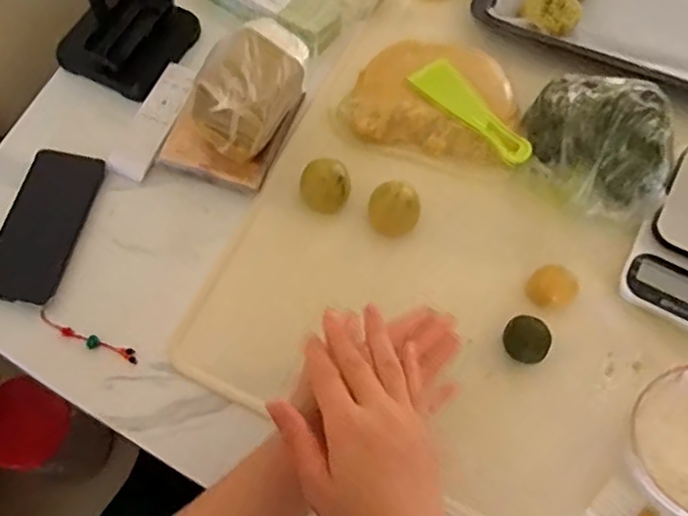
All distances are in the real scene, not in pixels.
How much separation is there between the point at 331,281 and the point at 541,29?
0.360 meters

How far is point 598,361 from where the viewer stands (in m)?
0.558

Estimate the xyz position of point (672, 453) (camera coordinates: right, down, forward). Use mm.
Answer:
(248, 150, 500)

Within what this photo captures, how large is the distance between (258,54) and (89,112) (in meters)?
0.198

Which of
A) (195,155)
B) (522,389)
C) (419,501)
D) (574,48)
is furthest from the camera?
(574,48)

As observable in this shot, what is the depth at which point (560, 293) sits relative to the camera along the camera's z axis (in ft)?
1.855

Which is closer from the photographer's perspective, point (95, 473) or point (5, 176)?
point (5, 176)

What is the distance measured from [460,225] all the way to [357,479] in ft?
1.019

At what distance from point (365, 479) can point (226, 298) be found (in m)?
0.255

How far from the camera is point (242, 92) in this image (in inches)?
20.67

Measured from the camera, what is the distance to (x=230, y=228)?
23.20 inches

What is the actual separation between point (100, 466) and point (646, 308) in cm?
64.0

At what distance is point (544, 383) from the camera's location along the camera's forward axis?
547 mm

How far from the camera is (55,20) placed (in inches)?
29.89

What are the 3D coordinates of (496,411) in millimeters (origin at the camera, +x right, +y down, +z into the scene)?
(125, 130, 533)

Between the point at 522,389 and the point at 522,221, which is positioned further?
the point at 522,221

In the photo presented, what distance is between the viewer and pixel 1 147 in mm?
597

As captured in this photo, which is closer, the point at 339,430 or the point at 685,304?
the point at 339,430

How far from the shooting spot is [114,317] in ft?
1.778

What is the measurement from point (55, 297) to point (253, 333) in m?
0.186

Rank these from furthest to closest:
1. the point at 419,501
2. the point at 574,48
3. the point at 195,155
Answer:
the point at 574,48 → the point at 195,155 → the point at 419,501

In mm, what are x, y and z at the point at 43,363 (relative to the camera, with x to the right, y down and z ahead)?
(-265, 93, 515)

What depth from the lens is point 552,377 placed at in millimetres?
549
